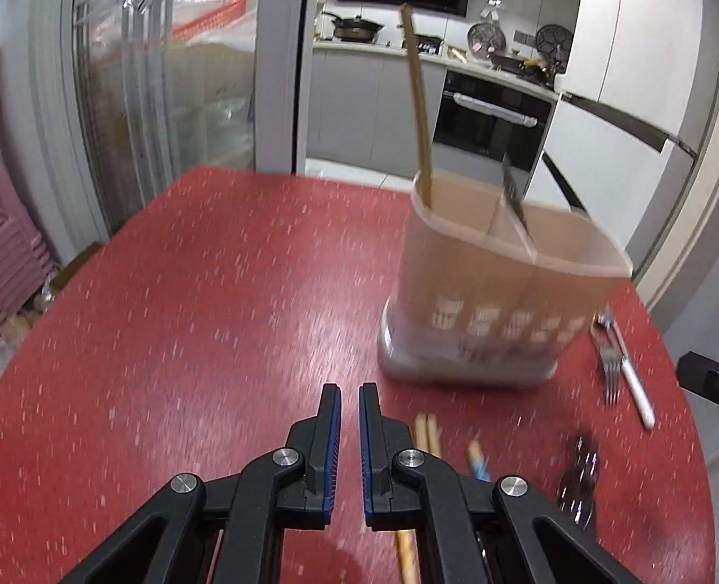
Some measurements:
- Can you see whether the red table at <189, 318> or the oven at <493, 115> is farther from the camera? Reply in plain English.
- Probably the oven.
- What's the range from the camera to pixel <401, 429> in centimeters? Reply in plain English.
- It's roughly 9.4 centimeters from the lens.
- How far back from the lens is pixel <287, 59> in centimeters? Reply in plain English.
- About 40.7 centimeters from the camera.
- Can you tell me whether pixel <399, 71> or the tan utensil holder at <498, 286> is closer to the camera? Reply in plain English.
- The nearer one is the tan utensil holder at <498, 286>.
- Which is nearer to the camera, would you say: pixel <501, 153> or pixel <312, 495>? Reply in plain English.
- Going with pixel <312, 495>.
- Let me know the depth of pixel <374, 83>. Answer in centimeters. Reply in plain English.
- It's about 158.8 centimeters away.
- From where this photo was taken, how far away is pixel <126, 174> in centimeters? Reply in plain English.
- I'd estimate 72.0 centimeters.
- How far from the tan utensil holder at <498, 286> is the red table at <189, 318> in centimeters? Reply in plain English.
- That's roughly 28.4 centimeters.
